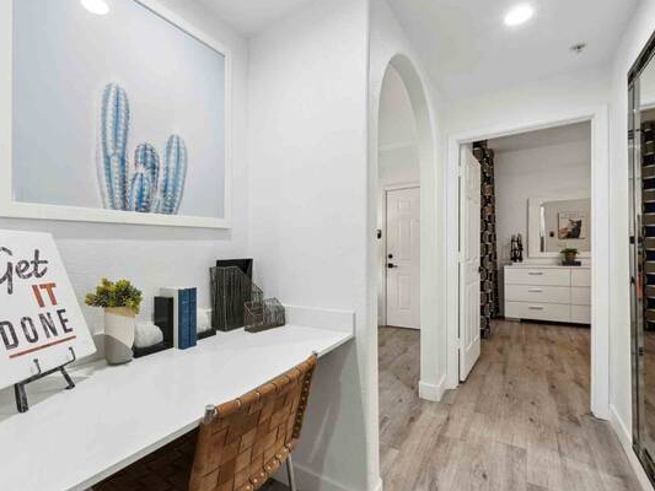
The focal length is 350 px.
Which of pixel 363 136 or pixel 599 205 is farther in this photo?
pixel 599 205

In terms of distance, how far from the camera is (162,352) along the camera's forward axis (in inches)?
50.4

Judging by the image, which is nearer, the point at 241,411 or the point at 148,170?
the point at 241,411

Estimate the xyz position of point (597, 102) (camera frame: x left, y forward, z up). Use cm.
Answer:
(-181, 243, 96)

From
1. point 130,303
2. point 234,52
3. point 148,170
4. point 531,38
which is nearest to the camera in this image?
point 130,303

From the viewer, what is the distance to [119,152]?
4.21ft

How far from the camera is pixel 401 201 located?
476cm

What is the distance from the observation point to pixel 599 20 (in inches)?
78.5

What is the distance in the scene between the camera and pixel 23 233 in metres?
0.94

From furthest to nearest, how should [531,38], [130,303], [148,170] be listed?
[531,38] > [148,170] > [130,303]

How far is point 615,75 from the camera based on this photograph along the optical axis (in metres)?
2.28

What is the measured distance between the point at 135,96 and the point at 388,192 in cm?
384

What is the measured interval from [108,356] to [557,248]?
5.83m

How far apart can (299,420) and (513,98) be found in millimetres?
2760

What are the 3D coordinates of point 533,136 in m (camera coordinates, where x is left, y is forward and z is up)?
(-2.79, 4.87, 1.48)

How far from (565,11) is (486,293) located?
3.18m

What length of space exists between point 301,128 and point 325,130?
0.14 metres

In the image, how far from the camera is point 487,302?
446cm

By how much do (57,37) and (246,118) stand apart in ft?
2.98

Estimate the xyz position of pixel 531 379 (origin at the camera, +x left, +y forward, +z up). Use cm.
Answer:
(-169, 298, -112)

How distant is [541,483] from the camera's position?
1.72m

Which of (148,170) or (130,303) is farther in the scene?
(148,170)

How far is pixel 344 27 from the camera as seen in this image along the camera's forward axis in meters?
1.58
